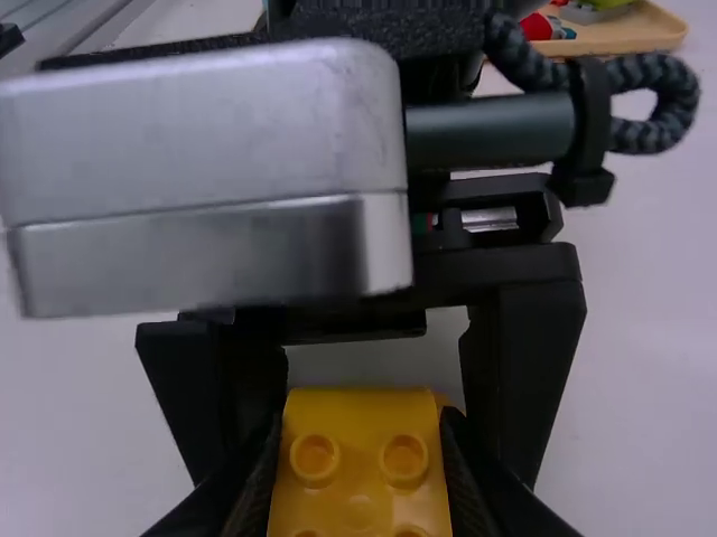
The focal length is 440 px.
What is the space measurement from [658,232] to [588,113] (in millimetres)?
183

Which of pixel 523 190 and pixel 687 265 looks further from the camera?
pixel 687 265

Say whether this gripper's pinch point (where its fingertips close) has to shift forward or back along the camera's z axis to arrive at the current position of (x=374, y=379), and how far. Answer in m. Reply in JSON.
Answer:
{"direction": "forward", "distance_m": 0.069}

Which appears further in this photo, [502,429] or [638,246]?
[638,246]

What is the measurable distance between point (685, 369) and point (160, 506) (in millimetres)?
187

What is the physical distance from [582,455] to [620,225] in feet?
0.41

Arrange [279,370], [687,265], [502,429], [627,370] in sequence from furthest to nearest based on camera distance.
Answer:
[687,265]
[627,370]
[279,370]
[502,429]

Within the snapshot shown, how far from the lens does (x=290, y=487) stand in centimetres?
8.3

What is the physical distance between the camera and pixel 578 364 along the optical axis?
163 millimetres

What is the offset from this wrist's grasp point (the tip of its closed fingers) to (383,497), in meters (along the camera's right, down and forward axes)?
(0.004, 0.006, -0.015)

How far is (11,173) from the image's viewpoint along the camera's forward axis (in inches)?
1.85

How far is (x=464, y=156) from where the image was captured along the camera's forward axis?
65 mm

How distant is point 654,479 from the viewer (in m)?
0.13

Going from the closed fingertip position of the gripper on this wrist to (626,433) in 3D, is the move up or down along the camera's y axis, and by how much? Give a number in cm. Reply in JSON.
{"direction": "down", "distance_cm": 1.8}

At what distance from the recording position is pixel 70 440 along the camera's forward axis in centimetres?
15.3

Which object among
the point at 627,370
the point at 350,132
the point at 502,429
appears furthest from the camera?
the point at 627,370

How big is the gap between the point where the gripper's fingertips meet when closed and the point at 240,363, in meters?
0.03

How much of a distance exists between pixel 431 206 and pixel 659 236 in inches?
6.34

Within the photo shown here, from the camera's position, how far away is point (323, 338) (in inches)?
5.31

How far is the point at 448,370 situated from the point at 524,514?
11.1cm

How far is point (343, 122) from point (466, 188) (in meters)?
0.07

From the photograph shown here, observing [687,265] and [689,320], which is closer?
[689,320]

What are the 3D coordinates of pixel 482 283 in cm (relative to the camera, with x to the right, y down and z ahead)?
(2.5, 0.2, 9.1)

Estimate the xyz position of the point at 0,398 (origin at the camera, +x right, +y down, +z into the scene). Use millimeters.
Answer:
(-137, 48, 166)

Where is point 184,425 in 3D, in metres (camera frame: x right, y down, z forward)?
(-0.041, 0.035, 0.101)

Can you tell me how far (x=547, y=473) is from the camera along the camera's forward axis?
13.7cm

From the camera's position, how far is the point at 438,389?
159mm
